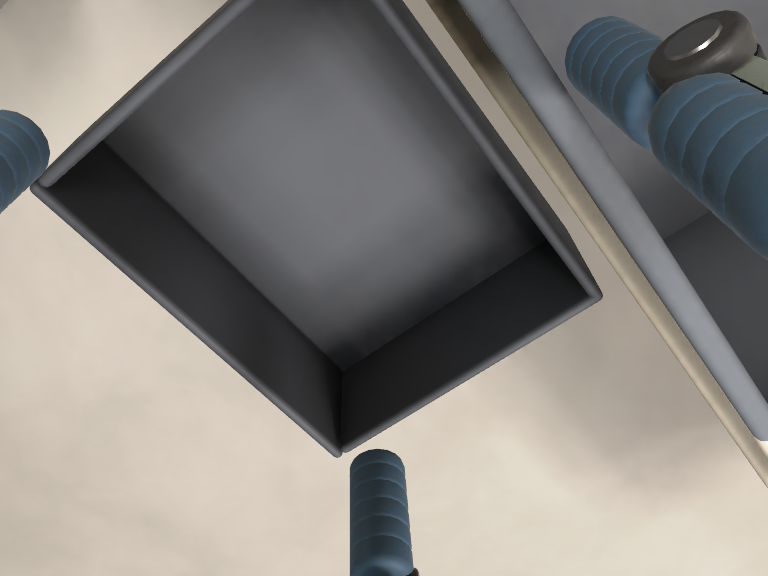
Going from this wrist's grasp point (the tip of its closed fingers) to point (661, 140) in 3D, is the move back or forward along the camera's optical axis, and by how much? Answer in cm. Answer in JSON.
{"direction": "back", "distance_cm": 6.6}

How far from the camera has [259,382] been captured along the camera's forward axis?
242 mm

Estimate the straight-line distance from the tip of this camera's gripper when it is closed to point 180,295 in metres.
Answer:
0.085

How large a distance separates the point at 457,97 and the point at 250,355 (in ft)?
0.375

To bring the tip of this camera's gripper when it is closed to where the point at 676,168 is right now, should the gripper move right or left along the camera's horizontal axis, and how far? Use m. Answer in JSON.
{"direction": "right", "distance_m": 0.053}

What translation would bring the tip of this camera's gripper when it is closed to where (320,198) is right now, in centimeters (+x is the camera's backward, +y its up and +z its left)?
(-9.0, 2.3, 1.1)

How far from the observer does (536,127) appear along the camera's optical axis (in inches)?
11.96

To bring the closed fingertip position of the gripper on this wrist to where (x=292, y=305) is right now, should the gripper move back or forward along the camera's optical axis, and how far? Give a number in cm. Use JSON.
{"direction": "forward", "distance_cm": 11.4}

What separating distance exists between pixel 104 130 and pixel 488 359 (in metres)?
0.140

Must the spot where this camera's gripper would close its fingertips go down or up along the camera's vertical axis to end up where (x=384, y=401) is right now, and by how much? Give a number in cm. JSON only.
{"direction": "down", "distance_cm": 5.2}

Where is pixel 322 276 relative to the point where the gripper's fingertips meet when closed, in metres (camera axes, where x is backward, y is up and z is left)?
(-0.107, -0.005, 0.012)

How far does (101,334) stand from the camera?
49.09 inches

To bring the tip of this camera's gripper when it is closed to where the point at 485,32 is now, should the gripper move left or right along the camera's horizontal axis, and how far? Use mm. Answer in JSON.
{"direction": "right", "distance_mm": 32}

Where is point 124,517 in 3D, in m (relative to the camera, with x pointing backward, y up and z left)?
(-1.492, -0.487, 0.551)

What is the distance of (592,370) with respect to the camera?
52.02 inches

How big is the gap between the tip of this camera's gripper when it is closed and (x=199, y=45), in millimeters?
67

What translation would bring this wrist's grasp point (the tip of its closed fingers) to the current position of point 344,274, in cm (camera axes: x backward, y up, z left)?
(-10.7, -0.4, 0.3)

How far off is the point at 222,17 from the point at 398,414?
0.143 m

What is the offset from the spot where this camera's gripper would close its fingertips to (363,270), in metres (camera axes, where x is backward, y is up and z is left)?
(-0.106, -0.003, -0.004)

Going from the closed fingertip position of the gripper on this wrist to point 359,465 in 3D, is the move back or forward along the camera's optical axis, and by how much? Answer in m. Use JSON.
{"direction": "forward", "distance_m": 0.029}
